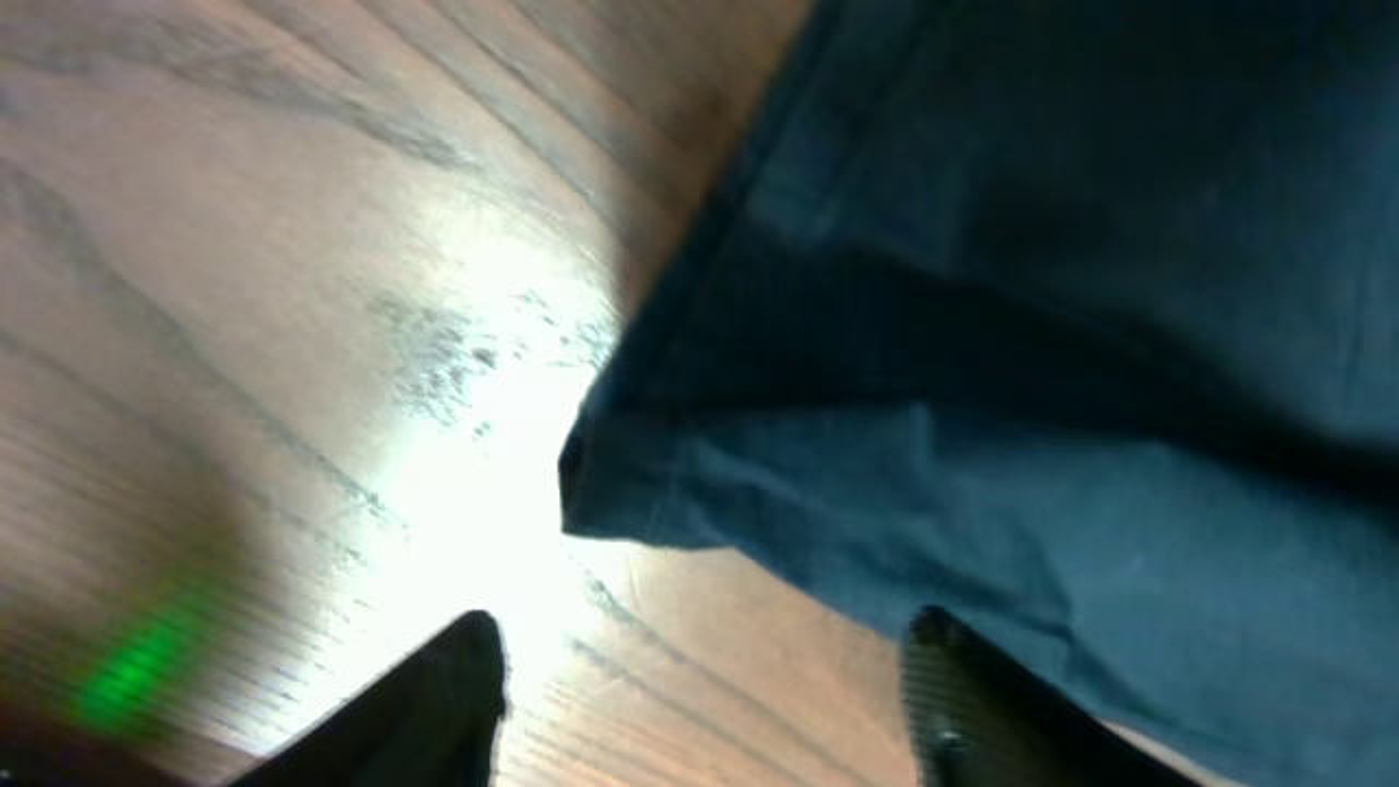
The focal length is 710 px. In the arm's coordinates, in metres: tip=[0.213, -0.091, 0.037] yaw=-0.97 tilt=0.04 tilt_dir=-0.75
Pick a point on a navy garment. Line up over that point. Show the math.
Navy garment: pixel (997, 383)
Where the gripper would land: (693, 461)
Offset right in the picture ≈ 0.058 m
Offset up in the picture ≈ 0.016 m
Picture right, in the arm's axes = (cos(yaw), sin(yaw)) = (cos(-0.97), sin(-0.97)) = (0.565, -0.825)
Picture up, in the arm's axes = (-sin(yaw), cos(yaw)) = (0.825, 0.565)
Move = offset right × picture right + offset up × picture up = 0.058 × (0.565, -0.825) + 0.016 × (0.825, 0.565) = (0.046, -0.039) m
New position = tip + move = (0.213, -0.091) + (0.046, -0.039) = (0.259, -0.130) m
Length of the move = √(0.046² + (-0.039)²) = 0.060 m
Lined up before the move (within 0.02 m)? 0.060 ≥ 0.02, so no
